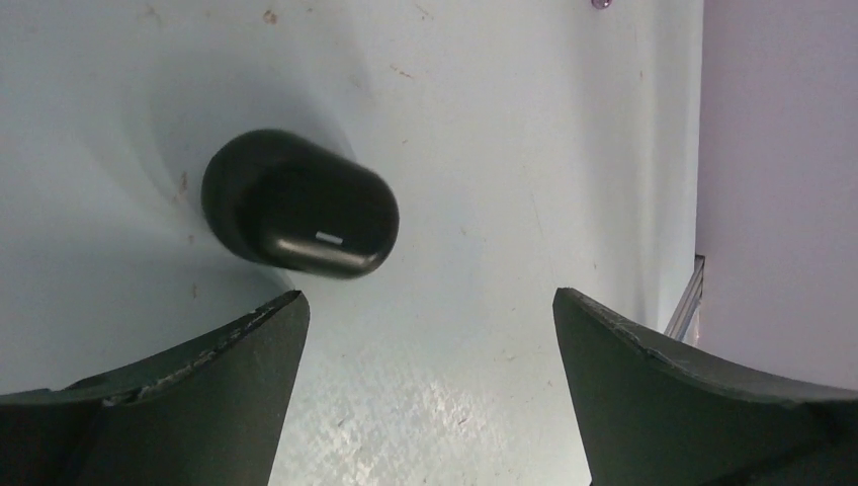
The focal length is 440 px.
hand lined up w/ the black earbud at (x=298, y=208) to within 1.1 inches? No.
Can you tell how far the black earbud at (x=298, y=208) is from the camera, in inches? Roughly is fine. 5
